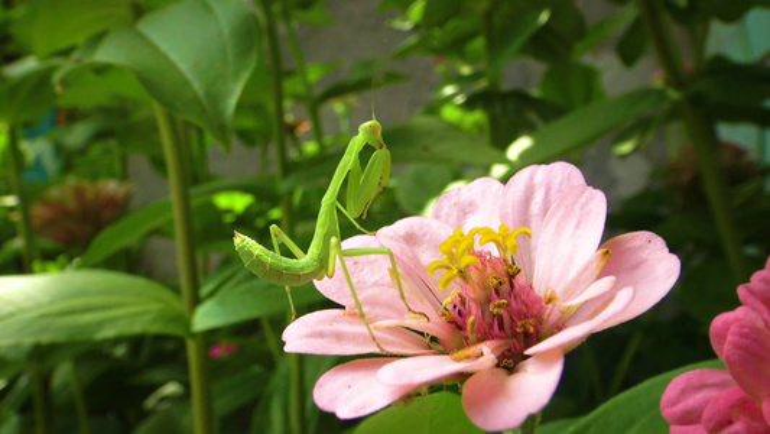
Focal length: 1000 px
Comparing how far the surface at 377,167 and the surface at 184,39 are from the camera, the farther is the surface at 184,39.
The depth of the flower disc florets is 15.9 centimetres.
The green praying mantis at 330,227 has a depth from the camera of 17.5 centimetres.
